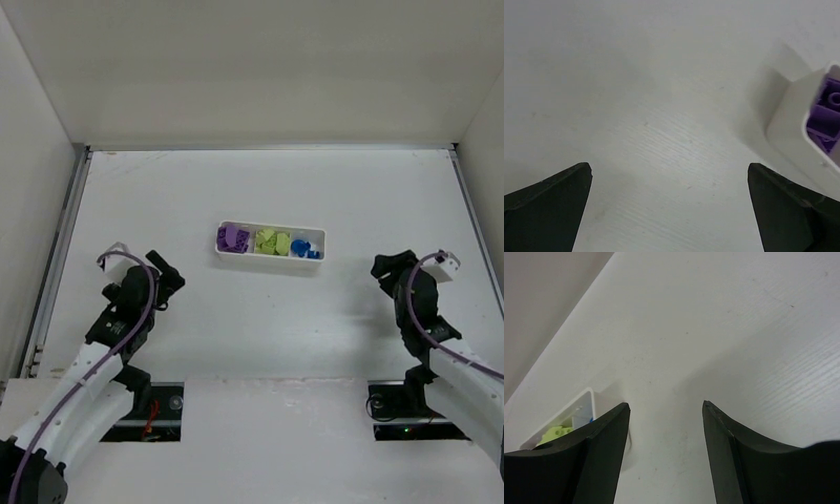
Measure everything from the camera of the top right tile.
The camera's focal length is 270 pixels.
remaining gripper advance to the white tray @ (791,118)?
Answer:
0.104 m
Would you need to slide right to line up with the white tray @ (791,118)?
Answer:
yes
